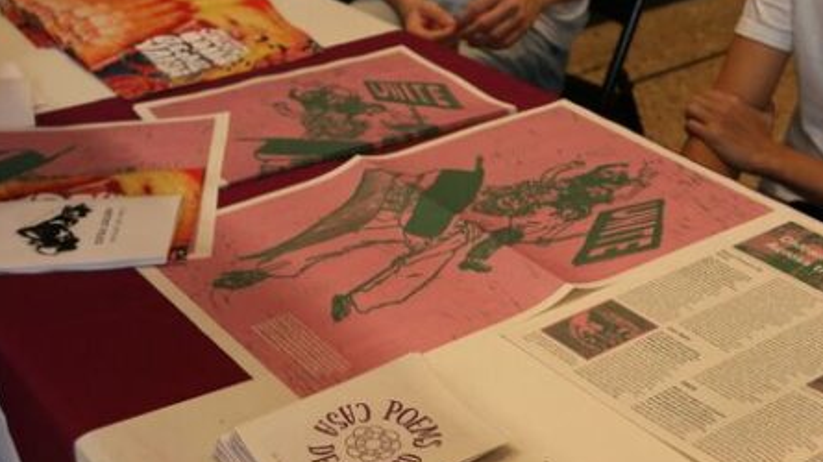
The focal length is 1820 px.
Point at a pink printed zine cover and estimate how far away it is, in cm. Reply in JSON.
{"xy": [335, 109], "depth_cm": 203.0}
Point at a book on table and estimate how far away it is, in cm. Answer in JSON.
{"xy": [354, 444], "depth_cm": 142.8}
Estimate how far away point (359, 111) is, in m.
2.02
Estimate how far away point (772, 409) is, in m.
1.50
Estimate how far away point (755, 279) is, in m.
1.69
